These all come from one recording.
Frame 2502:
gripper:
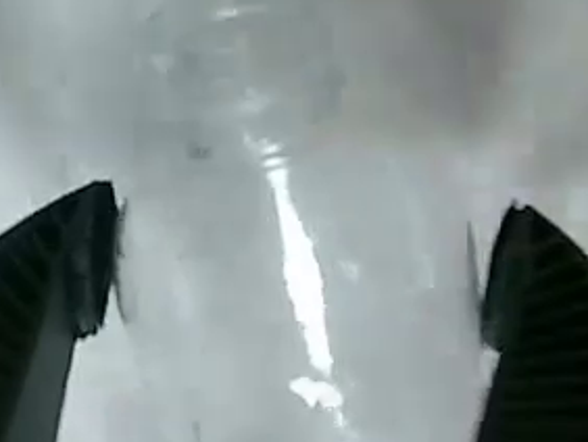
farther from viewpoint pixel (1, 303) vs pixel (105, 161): Pixel (105, 161)
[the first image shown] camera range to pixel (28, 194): 6 inches
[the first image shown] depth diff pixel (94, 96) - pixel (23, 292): 1 inch
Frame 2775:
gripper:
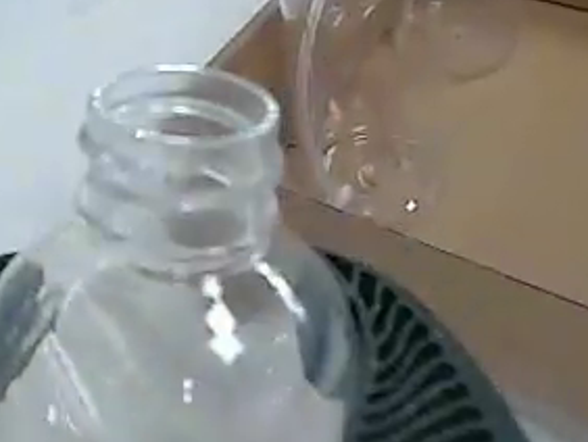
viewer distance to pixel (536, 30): 13 inches
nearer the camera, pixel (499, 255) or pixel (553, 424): Pixel (553, 424)
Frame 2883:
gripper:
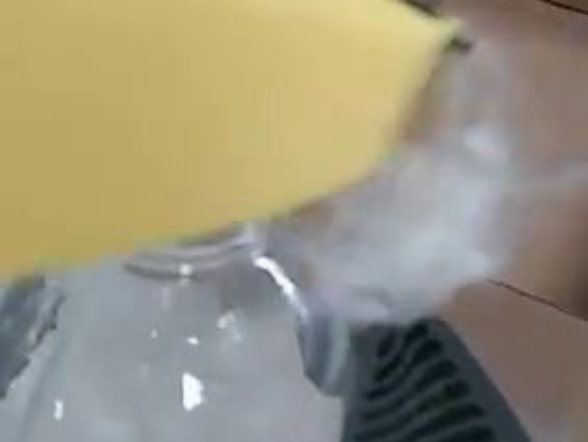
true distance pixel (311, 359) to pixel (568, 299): 6 inches
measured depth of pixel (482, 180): 11 inches
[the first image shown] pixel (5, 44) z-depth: 5 inches
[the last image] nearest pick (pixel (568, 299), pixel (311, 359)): Pixel (311, 359)
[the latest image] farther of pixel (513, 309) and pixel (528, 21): Pixel (528, 21)
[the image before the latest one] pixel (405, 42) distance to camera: 13 inches
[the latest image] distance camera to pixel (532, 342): 8 inches
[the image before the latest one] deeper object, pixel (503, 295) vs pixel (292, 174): Pixel (292, 174)
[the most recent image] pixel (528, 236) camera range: 10 inches
